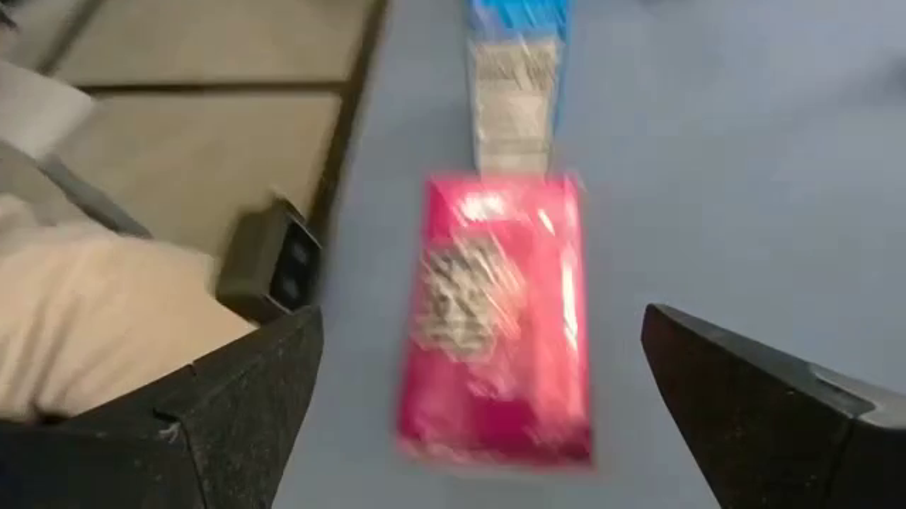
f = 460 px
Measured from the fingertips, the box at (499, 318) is 5 mm away.
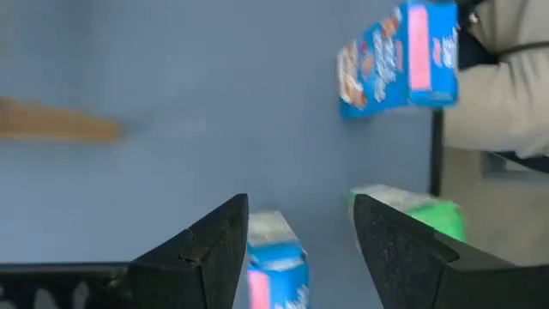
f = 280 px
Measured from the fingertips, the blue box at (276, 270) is 75 mm away.
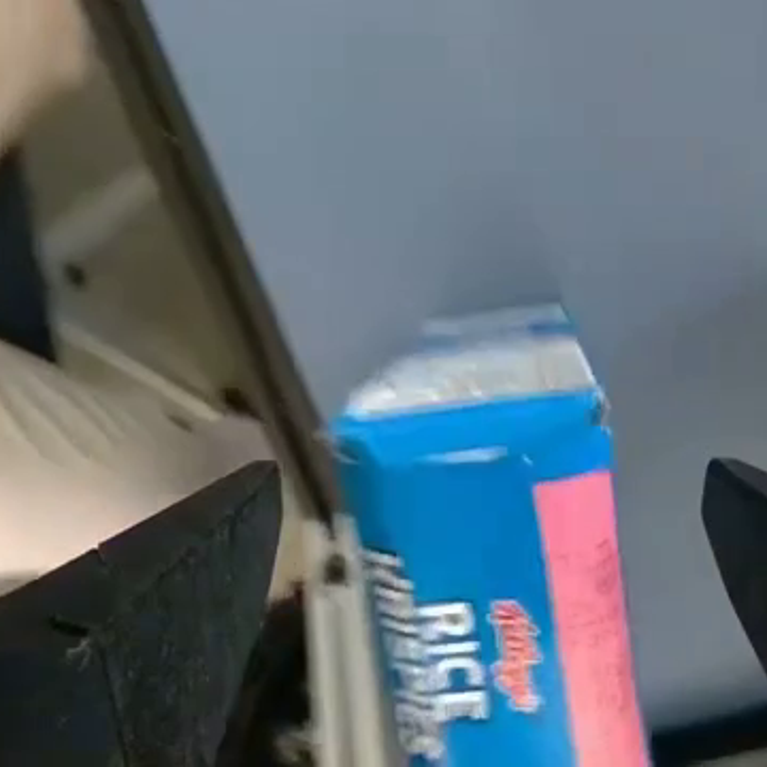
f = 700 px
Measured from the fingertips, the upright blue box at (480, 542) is 7 mm away.
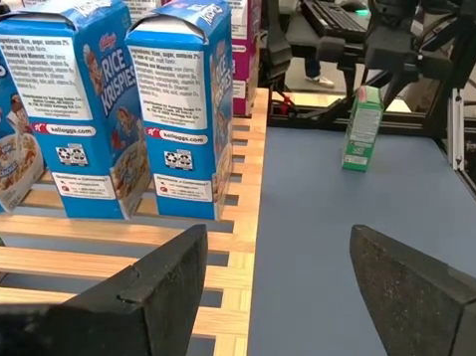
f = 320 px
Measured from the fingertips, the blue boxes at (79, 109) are 125 mm away.
